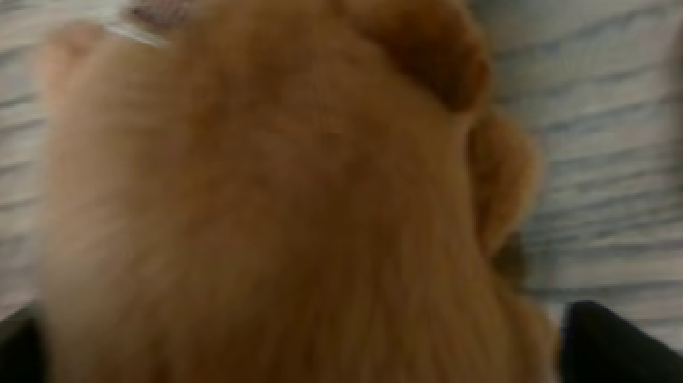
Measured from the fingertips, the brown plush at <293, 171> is 0.027 meters away.
